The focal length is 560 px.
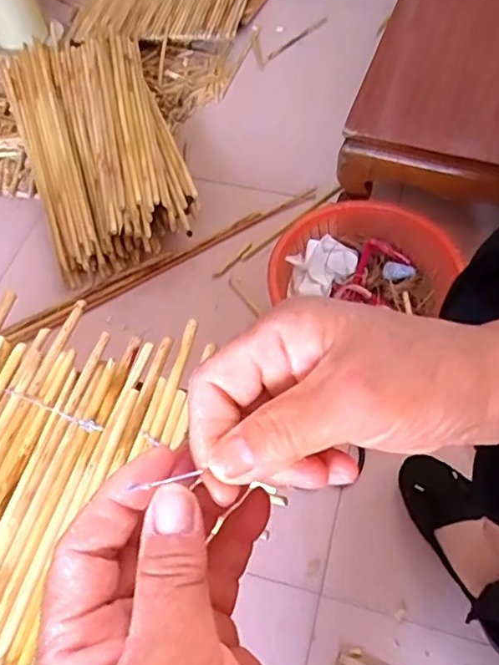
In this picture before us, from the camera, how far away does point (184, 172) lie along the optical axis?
90.6cm

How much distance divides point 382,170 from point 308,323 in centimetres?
66.1

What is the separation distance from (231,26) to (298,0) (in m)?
0.290

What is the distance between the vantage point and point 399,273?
81.0 centimetres

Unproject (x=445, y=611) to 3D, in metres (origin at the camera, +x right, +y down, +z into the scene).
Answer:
(0.220, 0.313, 0.636)

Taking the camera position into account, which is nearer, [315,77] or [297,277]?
[297,277]

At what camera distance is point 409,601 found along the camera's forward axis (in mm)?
644

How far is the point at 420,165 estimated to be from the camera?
30.15 inches

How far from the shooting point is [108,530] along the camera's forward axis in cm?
19.2

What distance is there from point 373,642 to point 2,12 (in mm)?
1295

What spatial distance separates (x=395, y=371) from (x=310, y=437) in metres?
0.036

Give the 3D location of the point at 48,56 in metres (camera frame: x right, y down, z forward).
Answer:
(-0.393, -0.540, 1.086)

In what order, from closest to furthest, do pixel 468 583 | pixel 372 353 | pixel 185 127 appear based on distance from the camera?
pixel 372 353 → pixel 468 583 → pixel 185 127

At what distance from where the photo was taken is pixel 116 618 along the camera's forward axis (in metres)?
0.185

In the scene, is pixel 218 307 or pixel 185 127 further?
pixel 185 127

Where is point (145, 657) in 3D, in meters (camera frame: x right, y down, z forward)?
(-0.029, 0.091, 0.162)

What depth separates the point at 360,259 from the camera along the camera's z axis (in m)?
0.841

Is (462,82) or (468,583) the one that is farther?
(462,82)

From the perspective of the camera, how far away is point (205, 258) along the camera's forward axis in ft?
2.962

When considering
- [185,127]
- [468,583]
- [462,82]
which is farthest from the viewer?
[185,127]

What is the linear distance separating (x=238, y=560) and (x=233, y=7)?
1268mm

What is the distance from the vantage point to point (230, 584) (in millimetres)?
224

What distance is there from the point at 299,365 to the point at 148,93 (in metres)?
0.953
